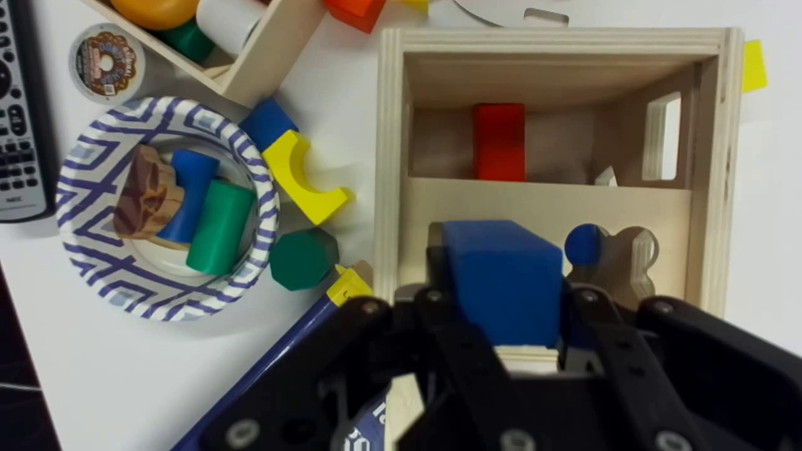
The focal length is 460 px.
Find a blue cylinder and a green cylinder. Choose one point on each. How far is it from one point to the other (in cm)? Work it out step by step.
Blue cylinder: pixel (195, 188), depth ≈ 29.4 cm
Green cylinder: pixel (220, 228), depth ≈ 29.9 cm
Difference across the image ≈ 2.9 cm
Depth difference = 29.9 − 29.4 = 0.5 cm
Distance = √(difference across the image² + depth difference²) = √(2.9² + 0.5²) = 2.9 cm
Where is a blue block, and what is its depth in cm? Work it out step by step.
Pixel: (507, 270)
Edges: (452, 284), (561, 284)
Apparent size = 561 − 452 = 109 px
Physical size ≈ 3.2 cm
Depth = focal length × physical size ÷ apparent size = 460 × 3.2 ÷ 109 = 13.5 cm
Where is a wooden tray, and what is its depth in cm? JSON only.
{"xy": [272, 57], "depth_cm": 28.6}
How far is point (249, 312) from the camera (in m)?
0.338
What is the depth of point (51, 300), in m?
0.346
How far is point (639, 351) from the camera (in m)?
0.096
